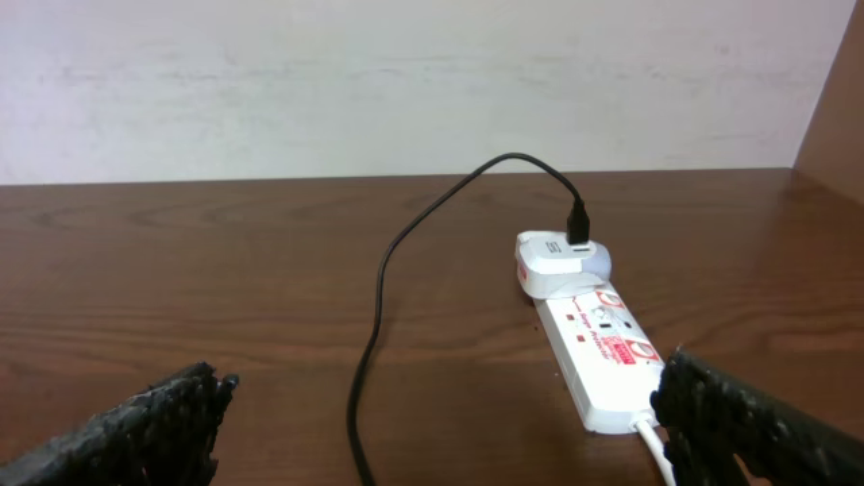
Input: When the white adapter at (562, 261) is dragged toward the photo's centre, which side of it trails, left or right?
Output: right
Input: If a hand at the photo's centre retreats from the white adapter at (562, 261), does it go right or left?
Output: left
Input: Suppose the picture is rotated 270 degrees counterclockwise. Is the socket at (601, 354) then in the bottom or top half?
Output: bottom
